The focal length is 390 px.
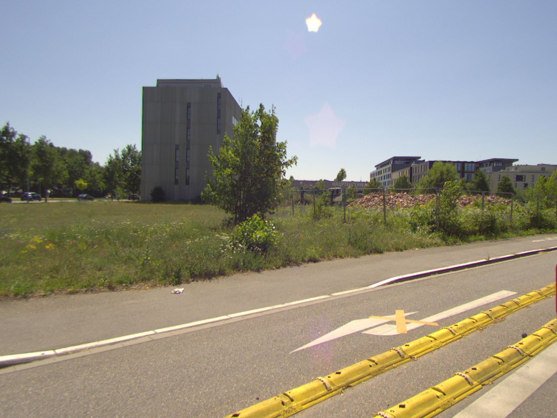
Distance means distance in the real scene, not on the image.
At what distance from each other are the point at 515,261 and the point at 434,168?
65593 millimetres

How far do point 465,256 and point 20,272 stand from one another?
10.1m

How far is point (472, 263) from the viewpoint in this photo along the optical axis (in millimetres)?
9464

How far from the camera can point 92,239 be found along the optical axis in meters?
10.0

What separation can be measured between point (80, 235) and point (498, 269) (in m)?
10.7

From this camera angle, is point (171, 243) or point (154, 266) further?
point (171, 243)

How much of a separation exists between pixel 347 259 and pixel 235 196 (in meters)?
9.06

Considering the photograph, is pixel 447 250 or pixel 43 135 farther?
pixel 43 135

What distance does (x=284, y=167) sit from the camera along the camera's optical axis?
17240 millimetres

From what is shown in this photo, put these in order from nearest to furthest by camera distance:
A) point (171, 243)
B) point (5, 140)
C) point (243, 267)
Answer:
point (243, 267) < point (171, 243) < point (5, 140)

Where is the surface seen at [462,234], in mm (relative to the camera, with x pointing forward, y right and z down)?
(14918, 7211, 971)

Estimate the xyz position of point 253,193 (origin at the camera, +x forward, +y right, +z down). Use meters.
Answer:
(16.89, -1.07, -0.63)

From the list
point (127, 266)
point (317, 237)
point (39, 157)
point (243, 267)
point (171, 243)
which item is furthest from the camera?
point (39, 157)

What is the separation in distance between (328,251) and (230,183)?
7186mm

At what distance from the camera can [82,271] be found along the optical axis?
266 inches

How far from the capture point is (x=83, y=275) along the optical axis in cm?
664

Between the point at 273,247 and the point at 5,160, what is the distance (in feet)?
184

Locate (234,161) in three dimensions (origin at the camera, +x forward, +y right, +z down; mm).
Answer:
(15478, -1740, -1821)

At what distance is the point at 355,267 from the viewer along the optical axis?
336 inches

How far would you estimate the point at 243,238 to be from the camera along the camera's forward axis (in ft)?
29.9

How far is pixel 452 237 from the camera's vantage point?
13.8 m

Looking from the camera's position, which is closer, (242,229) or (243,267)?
(243,267)

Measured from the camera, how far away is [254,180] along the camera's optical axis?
16.5 meters
